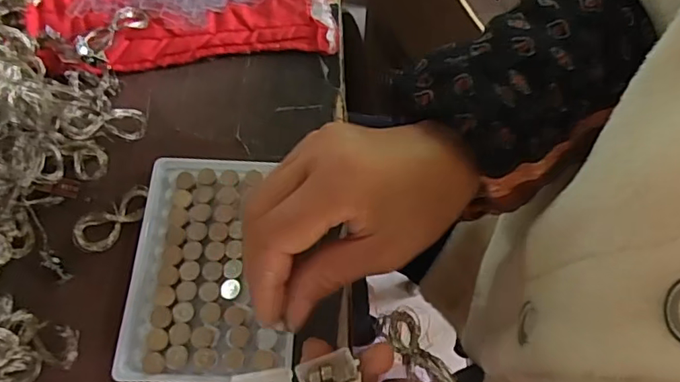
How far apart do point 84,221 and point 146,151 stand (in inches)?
2.25

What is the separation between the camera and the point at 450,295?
474mm

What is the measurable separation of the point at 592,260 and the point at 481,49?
122mm

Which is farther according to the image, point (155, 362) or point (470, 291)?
point (470, 291)

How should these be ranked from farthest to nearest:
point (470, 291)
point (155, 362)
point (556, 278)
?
point (470, 291) > point (155, 362) > point (556, 278)

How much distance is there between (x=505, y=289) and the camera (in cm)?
32.3

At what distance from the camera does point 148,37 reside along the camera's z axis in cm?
36.8

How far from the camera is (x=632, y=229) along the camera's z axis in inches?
7.98

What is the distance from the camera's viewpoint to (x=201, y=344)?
286 mm

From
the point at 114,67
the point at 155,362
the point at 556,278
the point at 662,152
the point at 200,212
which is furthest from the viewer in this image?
the point at 114,67

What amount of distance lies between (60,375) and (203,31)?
0.232m

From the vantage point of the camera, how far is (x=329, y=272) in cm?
24.0

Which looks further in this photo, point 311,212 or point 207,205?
point 207,205

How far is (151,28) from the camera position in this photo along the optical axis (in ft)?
1.211

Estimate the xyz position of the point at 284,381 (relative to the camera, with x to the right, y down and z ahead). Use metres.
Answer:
(-0.024, 0.082, 0.229)

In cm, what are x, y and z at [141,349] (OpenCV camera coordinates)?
(-10.7, 8.5, 28.7)

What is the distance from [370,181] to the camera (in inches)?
8.55

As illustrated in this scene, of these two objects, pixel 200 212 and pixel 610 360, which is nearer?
pixel 610 360

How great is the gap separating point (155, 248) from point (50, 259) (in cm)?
6.0

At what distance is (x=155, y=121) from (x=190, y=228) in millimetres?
85

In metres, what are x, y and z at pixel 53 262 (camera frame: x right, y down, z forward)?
(-0.165, 0.041, 0.308)

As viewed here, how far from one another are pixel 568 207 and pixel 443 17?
0.773m

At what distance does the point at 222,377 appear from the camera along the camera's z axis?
286 mm
